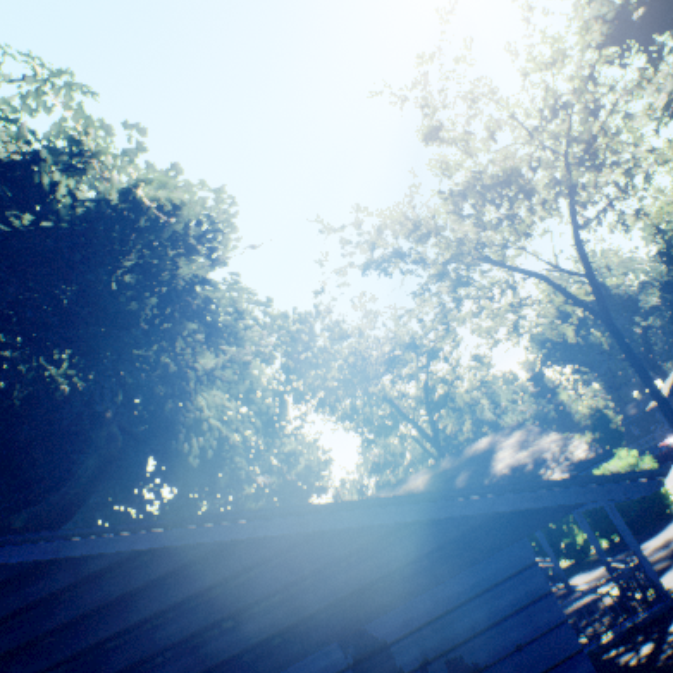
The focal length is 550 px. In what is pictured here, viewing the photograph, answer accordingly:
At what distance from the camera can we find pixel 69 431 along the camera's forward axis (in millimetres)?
24030

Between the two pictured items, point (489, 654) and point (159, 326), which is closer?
point (489, 654)

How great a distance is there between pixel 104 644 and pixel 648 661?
37.2 ft

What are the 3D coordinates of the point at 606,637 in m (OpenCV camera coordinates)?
(6.46, 7.01, 13.81)

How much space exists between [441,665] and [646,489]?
232 cm

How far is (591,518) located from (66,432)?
75.2 ft

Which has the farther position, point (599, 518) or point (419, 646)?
point (599, 518)

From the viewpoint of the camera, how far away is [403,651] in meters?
5.10

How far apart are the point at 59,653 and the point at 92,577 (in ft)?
1.92

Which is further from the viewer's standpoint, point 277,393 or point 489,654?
point 277,393

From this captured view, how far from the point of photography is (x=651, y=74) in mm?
28122

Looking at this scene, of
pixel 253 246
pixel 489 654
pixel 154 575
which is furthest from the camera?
pixel 253 246

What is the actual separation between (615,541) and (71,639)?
25.8 meters

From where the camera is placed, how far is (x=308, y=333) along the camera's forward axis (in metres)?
27.9

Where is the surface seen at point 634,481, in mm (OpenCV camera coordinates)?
(2629, 1233, 4919)

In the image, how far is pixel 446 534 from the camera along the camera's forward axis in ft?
17.7

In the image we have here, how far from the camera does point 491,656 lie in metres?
5.04

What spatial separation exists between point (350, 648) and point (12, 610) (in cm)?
300

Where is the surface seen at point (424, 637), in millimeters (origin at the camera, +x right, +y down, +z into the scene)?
(777, 2552, 5120)

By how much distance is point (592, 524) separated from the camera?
1011 inches

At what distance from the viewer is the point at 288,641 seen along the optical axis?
5.18 m

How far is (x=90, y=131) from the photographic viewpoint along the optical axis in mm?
19686

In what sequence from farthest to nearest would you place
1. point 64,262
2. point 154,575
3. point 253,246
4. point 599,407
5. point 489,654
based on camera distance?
1. point 599,407
2. point 253,246
3. point 64,262
4. point 154,575
5. point 489,654
